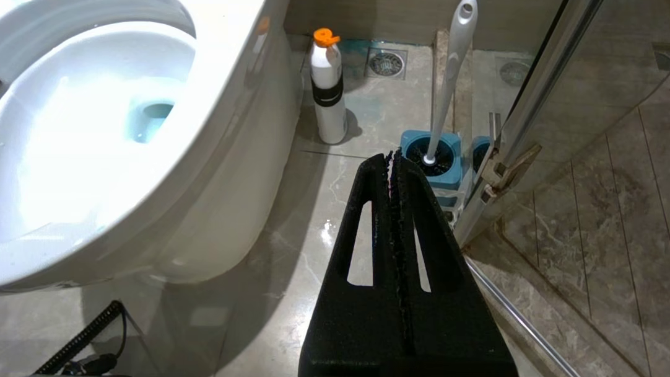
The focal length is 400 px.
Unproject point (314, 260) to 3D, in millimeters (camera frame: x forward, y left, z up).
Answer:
(758, 37, -135)

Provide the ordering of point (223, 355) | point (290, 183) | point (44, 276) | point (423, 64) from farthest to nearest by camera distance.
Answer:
point (423, 64) → point (290, 183) → point (223, 355) → point (44, 276)

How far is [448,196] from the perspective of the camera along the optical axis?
2.142 feet

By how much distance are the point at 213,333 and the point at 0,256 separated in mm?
418

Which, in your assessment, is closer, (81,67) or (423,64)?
(81,67)

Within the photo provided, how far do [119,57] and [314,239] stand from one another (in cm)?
44.3

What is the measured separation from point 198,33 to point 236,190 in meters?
0.27

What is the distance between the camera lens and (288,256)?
2.511 ft

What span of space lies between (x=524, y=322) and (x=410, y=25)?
71.5 centimetres

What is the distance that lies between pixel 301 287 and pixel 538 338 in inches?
15.95

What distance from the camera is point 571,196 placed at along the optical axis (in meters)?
0.78

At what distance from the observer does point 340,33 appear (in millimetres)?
1033

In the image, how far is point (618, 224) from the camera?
742 mm

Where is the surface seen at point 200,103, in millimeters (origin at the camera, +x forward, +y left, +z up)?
(429, 142, 90)

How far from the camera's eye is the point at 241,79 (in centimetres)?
47.7

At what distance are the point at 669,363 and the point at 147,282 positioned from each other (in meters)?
0.91

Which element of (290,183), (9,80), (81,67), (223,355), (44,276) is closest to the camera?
(44,276)

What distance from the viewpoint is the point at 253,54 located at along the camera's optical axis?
1.627ft

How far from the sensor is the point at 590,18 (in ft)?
0.88

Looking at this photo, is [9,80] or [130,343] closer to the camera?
[9,80]

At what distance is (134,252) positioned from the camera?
0.44 metres

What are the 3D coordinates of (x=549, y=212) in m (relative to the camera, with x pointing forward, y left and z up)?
(0.759, -0.417, -0.048)
